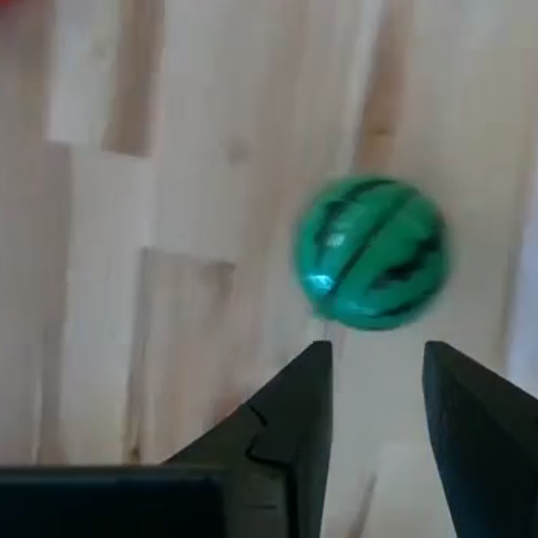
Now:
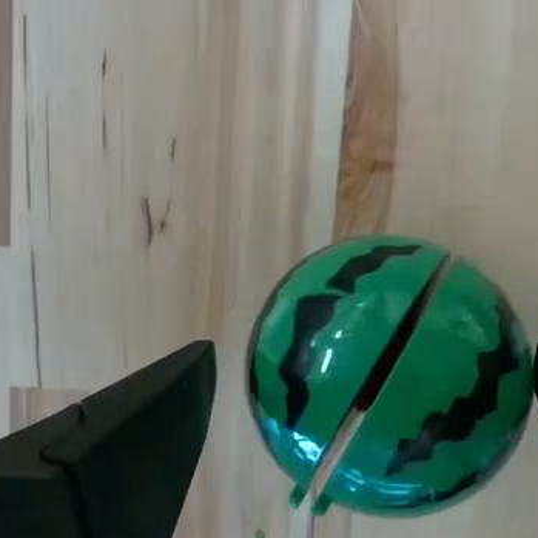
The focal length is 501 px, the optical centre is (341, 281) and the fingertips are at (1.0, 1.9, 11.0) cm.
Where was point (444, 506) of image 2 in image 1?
[395, 324]
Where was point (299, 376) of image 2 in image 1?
[323, 242]
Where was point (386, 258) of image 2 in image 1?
[377, 185]
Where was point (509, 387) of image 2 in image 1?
[433, 259]
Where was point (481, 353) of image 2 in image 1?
[419, 240]
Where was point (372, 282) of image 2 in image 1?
[367, 197]
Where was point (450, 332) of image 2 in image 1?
[406, 230]
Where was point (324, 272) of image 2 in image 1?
[341, 190]
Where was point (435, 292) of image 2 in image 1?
[402, 206]
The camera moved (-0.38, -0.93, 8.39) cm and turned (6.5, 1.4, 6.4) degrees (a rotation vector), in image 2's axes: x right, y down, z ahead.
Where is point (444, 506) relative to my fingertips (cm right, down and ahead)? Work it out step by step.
Same point in image 1: (395, 324)
Lens distortion: small
With the camera's turn undone = (395, 324) rotated by (-6.5, -1.4, -6.4) degrees = (391, 376)
Disparity in y = 376 - 506 = -130 px
Pixels from centre = 376 - 281 = 95 px
Depth = (focal length * move down - pixels from centre * move ahead) / disparity = (501 * (-0.93) - 95 * 8.39) / (-130) = (-465.93 - 797.05) / (-130) = -1262.98 / (-130) = 9.7 cm
Right of the camera = (x - centre x) * depth / focal length = (444 - 341) * 9.7 / 501 = 2.0 cm
Down from the camera = (y - centre y) * depth / focal length = (506 - 281) * 9.7 / 501 = 4.4 cm
From the fingertips = (right, down, depth) - fingertips = (2.0, 4.4, 9.7) - (1.0, 1.9, 11.0) = (1.0, 2.5, -1.3) cm
Between the fingers? no
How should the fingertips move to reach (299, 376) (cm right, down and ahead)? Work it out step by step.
Same point in image 1: (323, 242)
Lens distortion: small
With the camera's turn undone = (323, 242) rotated by (-6.5, -1.4, -6.4) degrees = (310, 302)
Disparity in y = 302 - 376 = -74 px
Pixels from centre = 302 - 281 = 21 px
Depth = (focal length * move down - pixels from centre * move ahead) / disparity = (501 * (-0.93) - 21 * 8.39) / (-74) = (-465.93 - 176.19) / (-74) = -642.12 / (-74) = 8.7 cm
Right of the camera = (x - centre x) * depth / focal length = (299 - 341) * 8.7 / 501 = -0.7 cm
Down from the camera = (y - centre y) * depth / focal length = (376 - 281) * 8.7 / 501 = 1.6 cm
From the fingertips = (right, down, depth) - fingertips = (-0.7, 1.6, 8.7) - (1.0, 1.9, 11.0) = (-1.7, -0.3, -2.3) cm
Between the fingers? maybe
